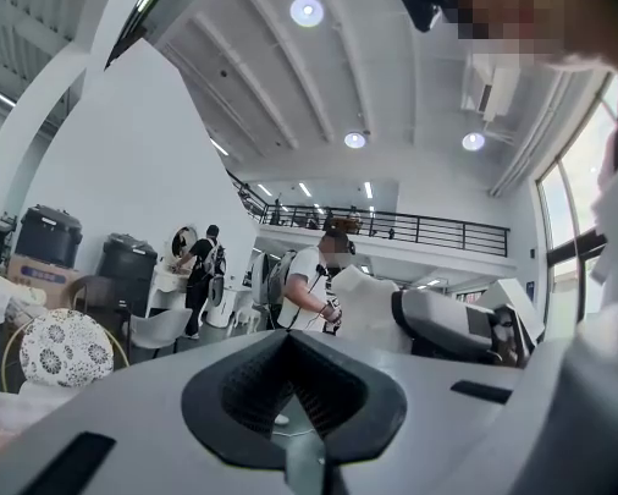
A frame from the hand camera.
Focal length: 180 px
Camera-to-surface at (131, 249) range, in m? Round it. Answer: Around 1.3 m.
In this photo, does the surface at (148, 169) lie less than 1 m from the point the shot was taken from? True or false? Answer: False.
How far off is the surface at (421, 257) from whoever took this picture, in m? Round it. Answer: Around 4.4 m.
What is the distance between the camera and the surface at (183, 128), in m? Round it. Answer: Around 2.1 m.
For this image, is the surface at (430, 226) less than 2.3 m away from the camera? True or false? Answer: False.
Distance of the surface at (159, 225) from the lens, in m? Round it. Answer: Around 2.1 m.
What depth does the camera see the surface at (321, 194) at, in m? Round it. Answer: Around 8.3 m.
